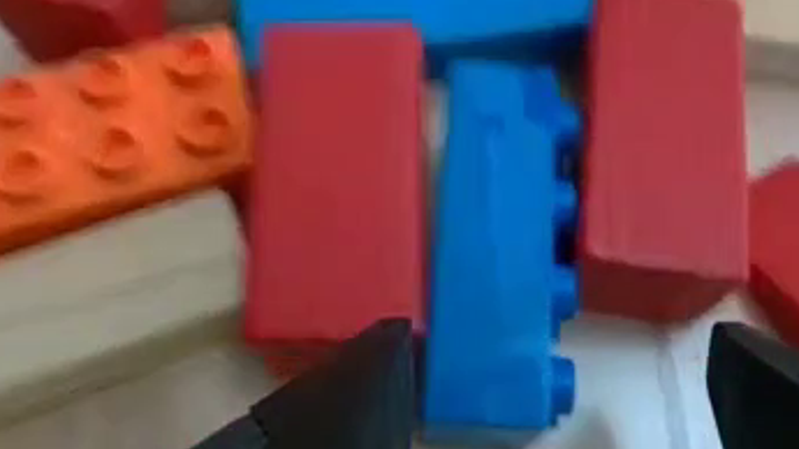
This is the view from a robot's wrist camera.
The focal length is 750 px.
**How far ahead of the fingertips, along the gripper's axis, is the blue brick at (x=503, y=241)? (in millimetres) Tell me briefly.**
19 millimetres more.

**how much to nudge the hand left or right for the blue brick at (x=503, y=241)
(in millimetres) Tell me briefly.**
Maybe 10 millimetres left.

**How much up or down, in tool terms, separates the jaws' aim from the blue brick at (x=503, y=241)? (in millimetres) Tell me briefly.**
Nudge it 9 millimetres up.

